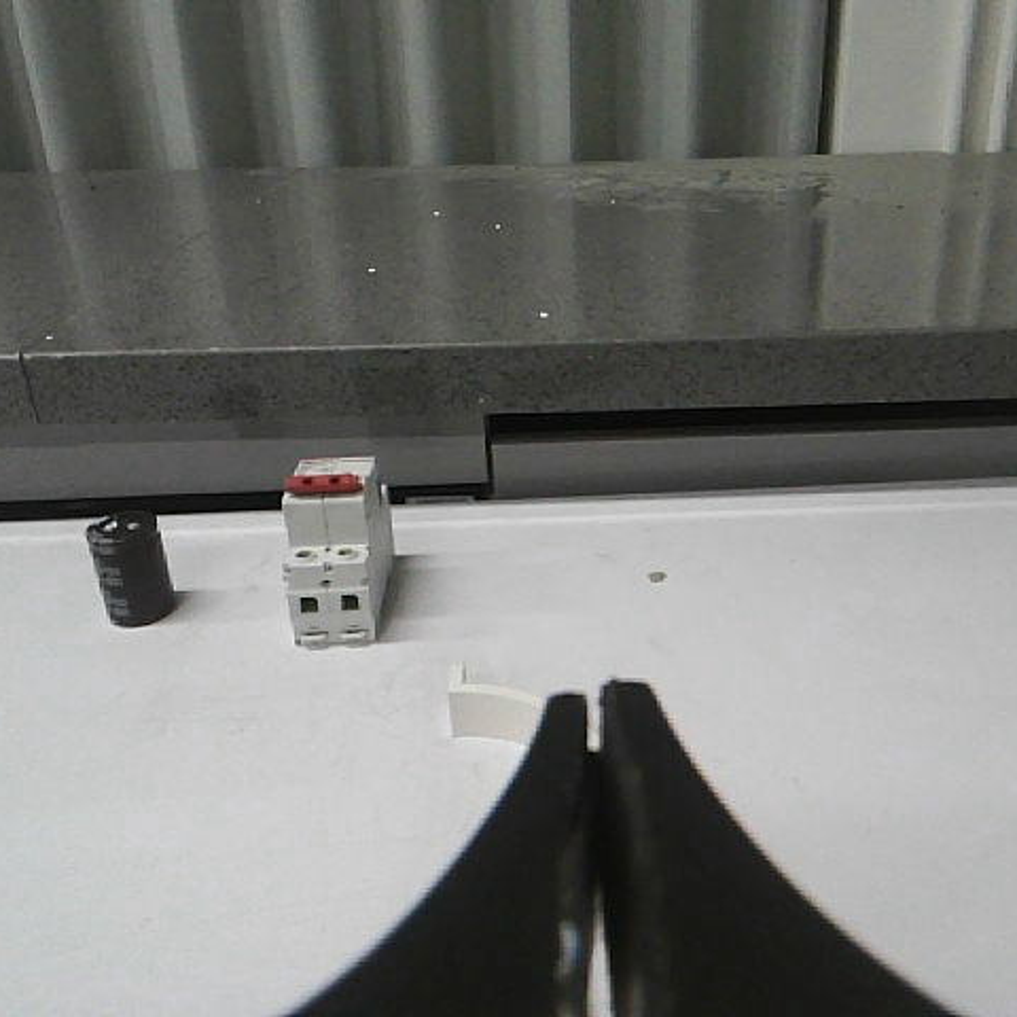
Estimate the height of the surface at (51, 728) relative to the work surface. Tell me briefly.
Relative to the work surface, the height of the surface at (51, 728) is 0.0in.
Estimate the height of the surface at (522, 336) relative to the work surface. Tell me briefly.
Relative to the work surface, the height of the surface at (522, 336) is 3.8in.
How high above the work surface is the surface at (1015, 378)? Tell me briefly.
Measured up from the work surface, the surface at (1015, 378) is at 2.7in.
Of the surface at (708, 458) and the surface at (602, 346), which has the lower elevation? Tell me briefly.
The one that's lower is the surface at (708, 458).
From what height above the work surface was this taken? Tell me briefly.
The lens's height over the work surface is 10.5in.
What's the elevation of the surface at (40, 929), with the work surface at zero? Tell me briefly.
Relative to the work surface, the height of the surface at (40, 929) is 0.0in.
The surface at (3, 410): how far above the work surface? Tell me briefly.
Relative to the work surface, the height of the surface at (3, 410) is 2.7in.
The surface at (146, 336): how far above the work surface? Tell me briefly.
Relative to the work surface, the height of the surface at (146, 336) is 3.8in.
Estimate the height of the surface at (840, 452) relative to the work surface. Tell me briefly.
Relative to the work surface, the height of the surface at (840, 452) is 0.8in.
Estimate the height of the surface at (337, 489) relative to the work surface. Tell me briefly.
The surface at (337, 489) is 2.6in above the work surface.
